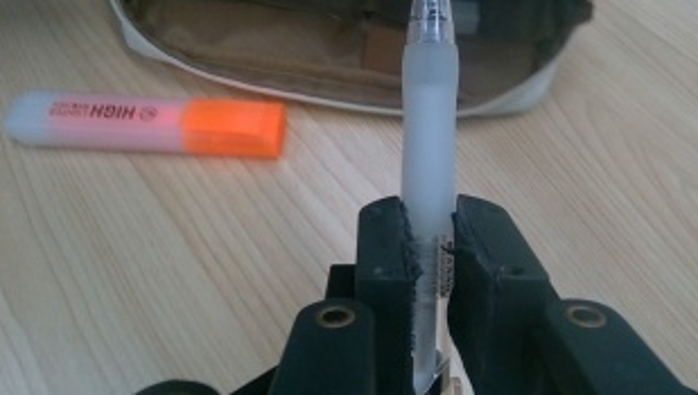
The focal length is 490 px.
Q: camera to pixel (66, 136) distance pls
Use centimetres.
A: 21.8 cm.
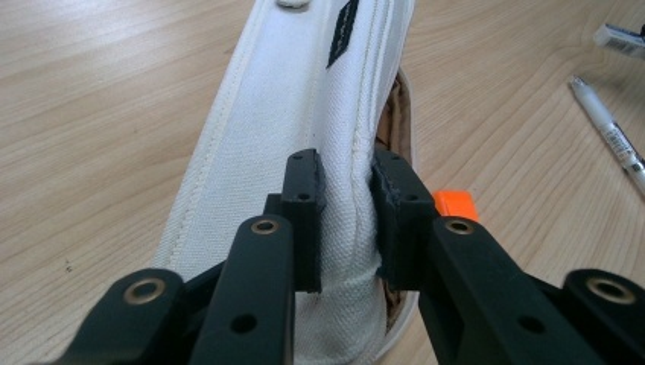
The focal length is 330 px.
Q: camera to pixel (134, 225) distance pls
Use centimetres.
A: 16.1 cm.
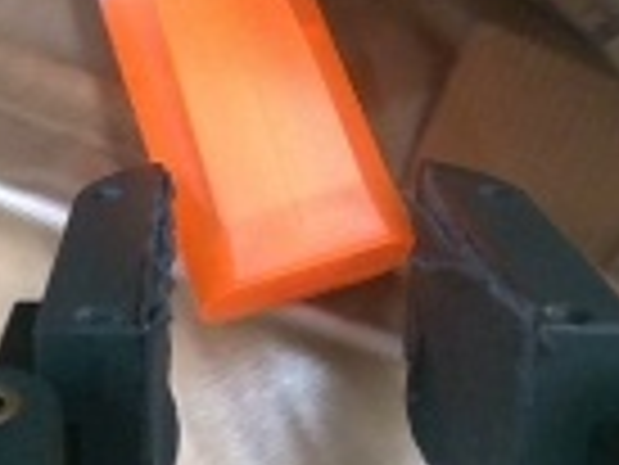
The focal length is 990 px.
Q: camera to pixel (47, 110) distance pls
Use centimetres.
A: 12.1 cm.
